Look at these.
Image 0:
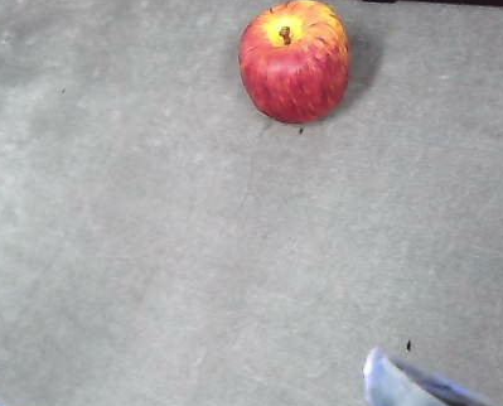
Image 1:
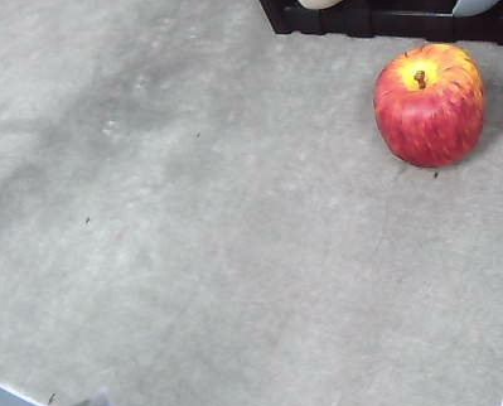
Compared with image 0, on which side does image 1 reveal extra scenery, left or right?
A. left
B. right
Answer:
A. left
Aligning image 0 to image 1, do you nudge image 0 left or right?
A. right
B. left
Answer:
A. right
